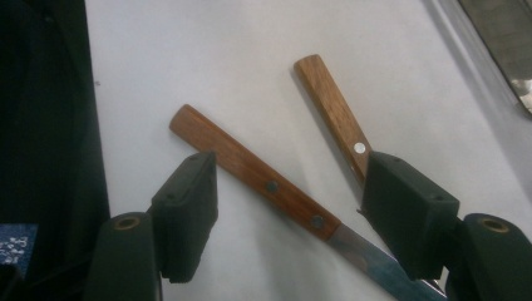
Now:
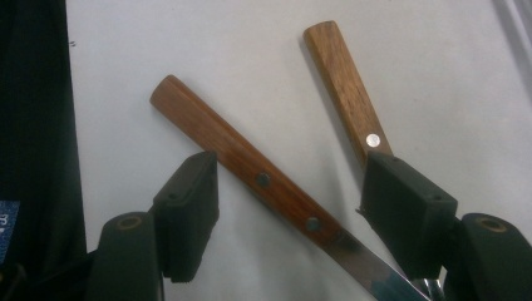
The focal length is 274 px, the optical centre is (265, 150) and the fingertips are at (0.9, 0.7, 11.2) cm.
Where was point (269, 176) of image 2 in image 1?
[277, 183]
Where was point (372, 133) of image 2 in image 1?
[358, 142]
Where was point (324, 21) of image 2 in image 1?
[310, 55]
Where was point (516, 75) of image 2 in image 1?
[467, 90]
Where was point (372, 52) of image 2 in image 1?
[350, 77]
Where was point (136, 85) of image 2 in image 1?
[155, 115]
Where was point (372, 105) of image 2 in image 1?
[355, 120]
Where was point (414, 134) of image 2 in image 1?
[392, 142]
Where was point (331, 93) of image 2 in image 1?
[321, 112]
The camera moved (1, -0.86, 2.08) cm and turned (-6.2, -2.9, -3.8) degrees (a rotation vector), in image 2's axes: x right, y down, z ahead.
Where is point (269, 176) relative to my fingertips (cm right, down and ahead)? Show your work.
In image 1: (277, 183)
Lens distortion: small
With the camera's turn undone = (277, 183) rotated by (6.2, 2.9, 3.8) degrees = (290, 154)
Parallax in y = 154 - 176 = -22 px
Pixels from centre = 154 - 150 = 4 px
Depth = (focal length × move down - pixels from centre × move ahead) / parallax = (274 × (-0.86) - 4 × 2.08) / (-22) = (-235.64 - 8.32) / (-22) = -243.96 / (-22) = 11.1 cm
Right of the camera = (x - centre x) × depth / focal length = (269 - 265) × 11.1 / 274 = 0.2 cm
Down from the camera = (y - centre y) × depth / focal length = (176 - 150) × 11.1 / 274 = 1.1 cm
From the fingertips = (right, down, depth) - fingertips = (0.2, 1.1, 11.1) - (0.9, 0.7, 11.2) = (-0.7, 0.4, -0.1) cm
Would the fingertips close on that exact spot? yes
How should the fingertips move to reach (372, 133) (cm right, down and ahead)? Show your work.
In image 1: (358, 142)
Lens distortion: small
With the camera's turn undone = (358, 142) rotated by (6.2, 2.9, 3.8) degrees = (376, 119)
Parallax in y = 119 - 133 = -14 px
Pixels from centre = 119 - 150 = -31 px
Depth = (focal length × move down - pixels from centre × move ahead) / parallax = (274 × (-0.86) - (-31) × 2.08) / (-14) = (-235.64 - (-64.48)) / (-14) = -171.16 / (-14) = 12.2 cm
Right of the camera = (x - centre x) × depth / focal length = (372 - 265) × 12.2 / 274 = 4.8 cm
Down from the camera = (y - centre y) × depth / focal length = (133 - 150) × 12.2 / 274 = -0.8 cm
From the fingertips = (right, down, depth) - fingertips = (4.8, -0.8, 12.2) - (0.9, 0.7, 11.2) = (3.9, -1.5, 1.0) cm
Would the fingertips close on that exact spot? maybe
